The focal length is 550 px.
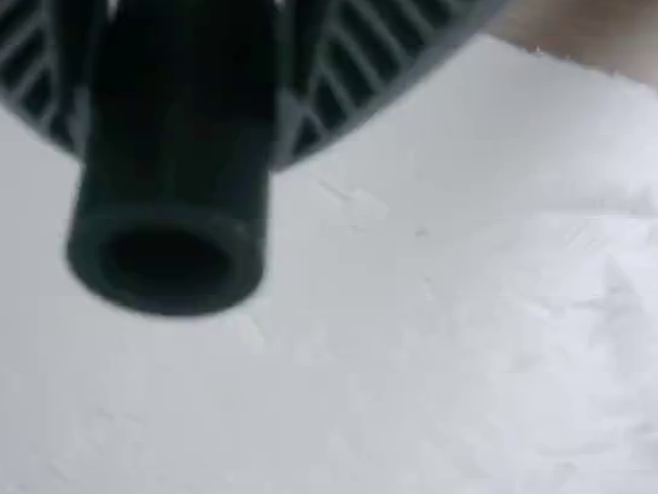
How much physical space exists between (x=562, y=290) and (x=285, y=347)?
0.14 m

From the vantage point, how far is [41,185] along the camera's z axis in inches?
10.11

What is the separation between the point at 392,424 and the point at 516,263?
0.323ft

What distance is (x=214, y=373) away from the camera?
270mm

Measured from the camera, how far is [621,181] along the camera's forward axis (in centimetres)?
26.2

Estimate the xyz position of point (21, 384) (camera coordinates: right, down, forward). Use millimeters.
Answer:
(-155, 69, 269)

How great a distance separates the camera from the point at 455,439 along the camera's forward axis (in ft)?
0.90

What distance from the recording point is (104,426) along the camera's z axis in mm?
273

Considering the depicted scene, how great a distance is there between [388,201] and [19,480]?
0.23 meters

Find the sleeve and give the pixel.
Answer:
(170, 185)

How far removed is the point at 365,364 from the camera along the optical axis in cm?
27.0

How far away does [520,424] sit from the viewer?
274mm

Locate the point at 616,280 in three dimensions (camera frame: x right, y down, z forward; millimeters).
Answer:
(135, 16, 266)

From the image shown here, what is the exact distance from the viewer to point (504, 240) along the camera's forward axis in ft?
0.87

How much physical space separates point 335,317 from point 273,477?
0.09m
